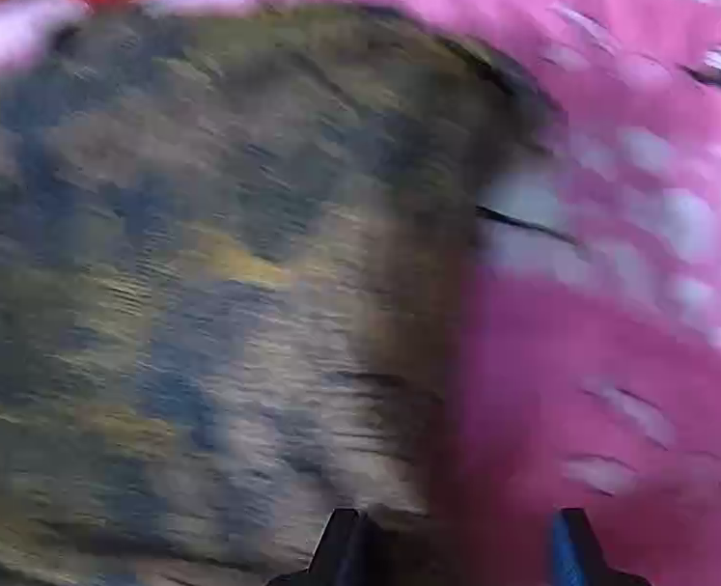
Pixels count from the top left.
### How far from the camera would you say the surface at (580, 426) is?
The camera is 12.7 centimeters from the surface at (580, 426).

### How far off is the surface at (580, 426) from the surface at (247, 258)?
About 8.8 centimeters.

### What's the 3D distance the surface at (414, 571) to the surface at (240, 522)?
Somewhere around 4.1 centimeters.

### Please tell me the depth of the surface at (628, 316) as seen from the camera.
The camera is 14.0 centimeters from the surface at (628, 316).

